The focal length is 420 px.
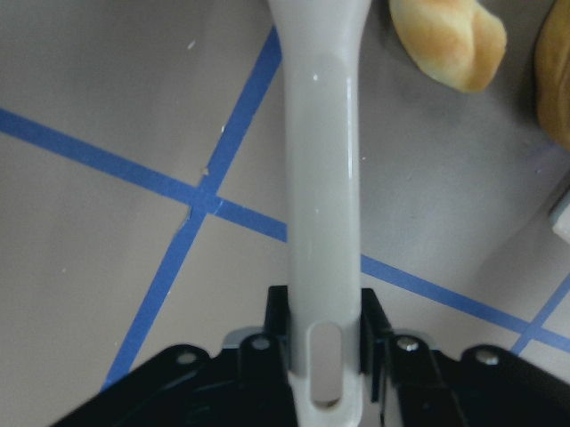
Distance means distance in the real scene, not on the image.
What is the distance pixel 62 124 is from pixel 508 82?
0.681ft

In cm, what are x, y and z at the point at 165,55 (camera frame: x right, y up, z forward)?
(-5.3, 6.5, 17.3)

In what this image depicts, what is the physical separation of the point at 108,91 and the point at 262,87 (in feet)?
0.213

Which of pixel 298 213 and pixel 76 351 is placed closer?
pixel 298 213

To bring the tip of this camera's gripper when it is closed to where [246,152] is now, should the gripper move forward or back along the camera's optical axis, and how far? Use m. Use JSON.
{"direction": "forward", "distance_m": 0.036}

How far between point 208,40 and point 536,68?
0.157m

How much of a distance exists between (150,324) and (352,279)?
0.455ft

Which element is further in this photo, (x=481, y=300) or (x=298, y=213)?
(x=481, y=300)

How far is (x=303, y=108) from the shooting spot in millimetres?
124

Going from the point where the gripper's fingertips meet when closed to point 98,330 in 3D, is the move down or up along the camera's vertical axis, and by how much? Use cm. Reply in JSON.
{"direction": "down", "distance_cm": 2.4}

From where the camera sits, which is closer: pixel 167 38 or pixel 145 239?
pixel 167 38

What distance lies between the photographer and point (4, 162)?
178 millimetres

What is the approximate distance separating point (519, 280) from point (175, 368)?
23.0 centimetres

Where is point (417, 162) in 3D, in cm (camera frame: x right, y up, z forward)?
(6.4, 2.5, 21.3)

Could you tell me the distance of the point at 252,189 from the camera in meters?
0.203

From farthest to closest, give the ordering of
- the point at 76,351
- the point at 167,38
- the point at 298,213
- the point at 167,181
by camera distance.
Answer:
the point at 76,351, the point at 167,181, the point at 167,38, the point at 298,213

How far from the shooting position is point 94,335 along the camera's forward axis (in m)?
0.219

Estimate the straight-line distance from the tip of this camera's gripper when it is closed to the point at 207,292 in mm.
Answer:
84

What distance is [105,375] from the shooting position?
23.1cm

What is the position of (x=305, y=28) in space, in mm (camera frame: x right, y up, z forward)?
(4, 53, 120)

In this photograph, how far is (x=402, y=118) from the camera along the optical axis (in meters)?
0.202

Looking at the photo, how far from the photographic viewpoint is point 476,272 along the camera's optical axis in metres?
0.248

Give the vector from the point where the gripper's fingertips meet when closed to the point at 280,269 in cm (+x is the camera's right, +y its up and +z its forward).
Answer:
(-1.8, 0.8, 6.4)

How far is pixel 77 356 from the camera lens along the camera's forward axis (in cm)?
22.2

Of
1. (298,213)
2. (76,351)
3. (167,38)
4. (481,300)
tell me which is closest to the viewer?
(298,213)

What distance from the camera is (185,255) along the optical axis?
8.31 inches
